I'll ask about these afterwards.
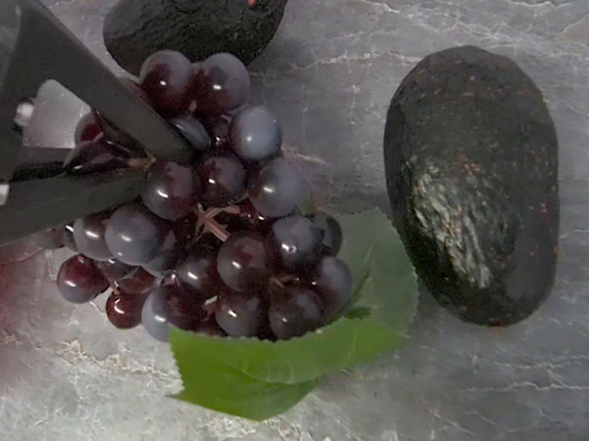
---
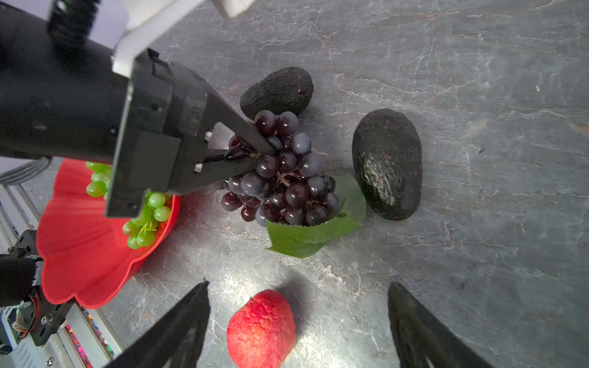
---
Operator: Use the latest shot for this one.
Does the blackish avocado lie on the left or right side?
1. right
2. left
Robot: 1.
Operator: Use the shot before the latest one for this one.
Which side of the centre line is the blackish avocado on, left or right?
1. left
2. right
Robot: 2.
